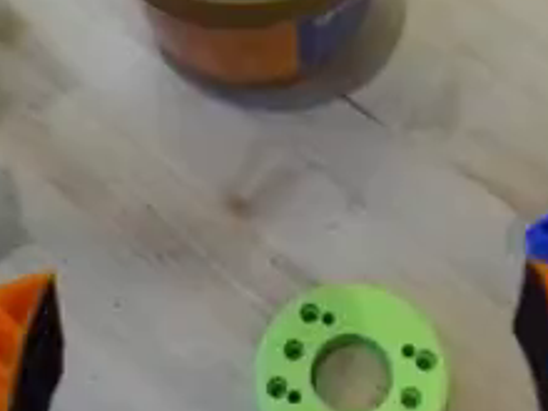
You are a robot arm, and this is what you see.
- measured depth of the spot at pixel column 93, row 230 (cm): 47.7
- the spot at pixel column 297, row 352 distance from lens (cm): 43.4
- measured depth of the spot at pixel column 66, row 389 (cm): 44.3
